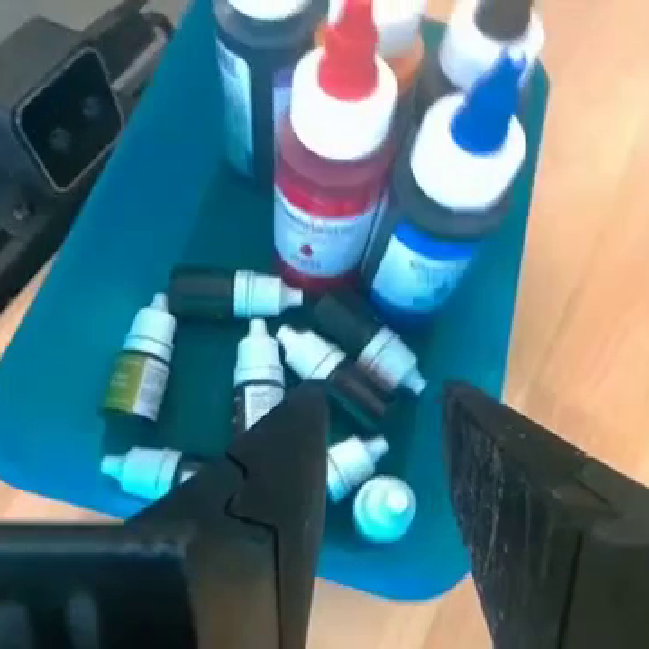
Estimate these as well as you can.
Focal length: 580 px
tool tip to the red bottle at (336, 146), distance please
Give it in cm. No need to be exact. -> Close to 8 centimetres.
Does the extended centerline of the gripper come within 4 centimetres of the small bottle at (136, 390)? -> No.
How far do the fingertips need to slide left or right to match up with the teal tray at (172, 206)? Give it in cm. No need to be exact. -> 7 centimetres left, roughly.
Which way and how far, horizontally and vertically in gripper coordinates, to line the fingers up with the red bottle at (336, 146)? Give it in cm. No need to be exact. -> Move 1 centimetre left and 4 centimetres up.
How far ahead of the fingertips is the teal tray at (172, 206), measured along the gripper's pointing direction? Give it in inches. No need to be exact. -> Around 5 inches to go.
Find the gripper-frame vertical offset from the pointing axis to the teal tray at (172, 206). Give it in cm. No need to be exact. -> The gripper should go 2 centimetres up.
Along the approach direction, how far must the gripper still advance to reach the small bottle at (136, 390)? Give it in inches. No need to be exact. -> That'd be 3 inches.
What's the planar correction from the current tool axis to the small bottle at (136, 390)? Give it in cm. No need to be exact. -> You'd move 7 centimetres left and 3 centimetres down.
